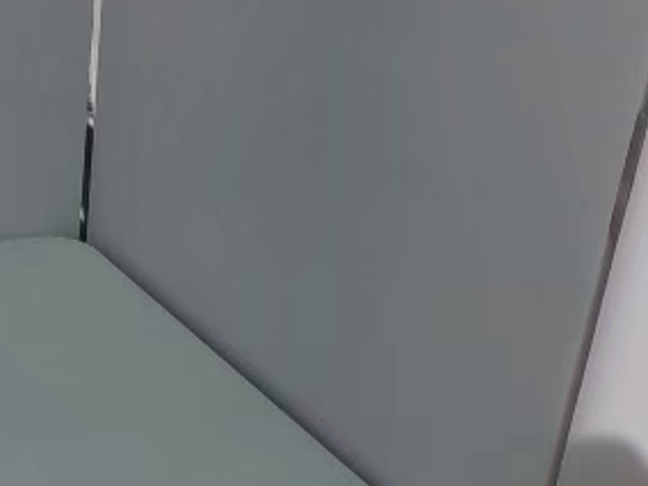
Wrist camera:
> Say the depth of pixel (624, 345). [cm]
49.6 cm.
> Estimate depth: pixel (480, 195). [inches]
21.6 in.
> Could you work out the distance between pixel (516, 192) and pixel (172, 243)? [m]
0.276 m.
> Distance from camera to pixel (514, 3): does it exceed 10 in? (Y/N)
Y.
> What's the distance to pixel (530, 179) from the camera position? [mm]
523 mm.
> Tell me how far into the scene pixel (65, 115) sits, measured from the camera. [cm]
80.7 cm.
